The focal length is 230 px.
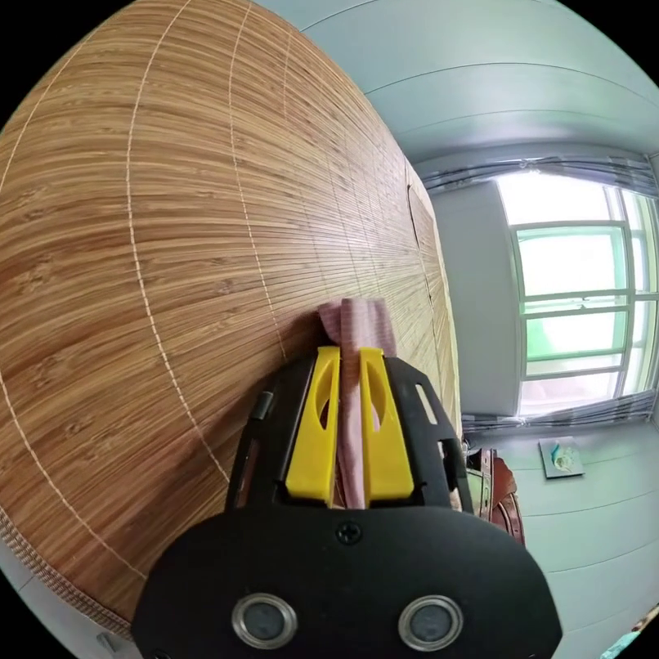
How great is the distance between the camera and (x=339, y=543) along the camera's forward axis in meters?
0.04

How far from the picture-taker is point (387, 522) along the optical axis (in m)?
0.04

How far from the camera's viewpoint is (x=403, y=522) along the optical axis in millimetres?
41

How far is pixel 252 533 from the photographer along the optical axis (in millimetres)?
40

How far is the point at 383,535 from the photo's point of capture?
39 mm

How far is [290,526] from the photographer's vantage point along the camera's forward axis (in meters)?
0.04

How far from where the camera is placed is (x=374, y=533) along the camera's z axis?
40 mm

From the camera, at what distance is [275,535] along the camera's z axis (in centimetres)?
4.0
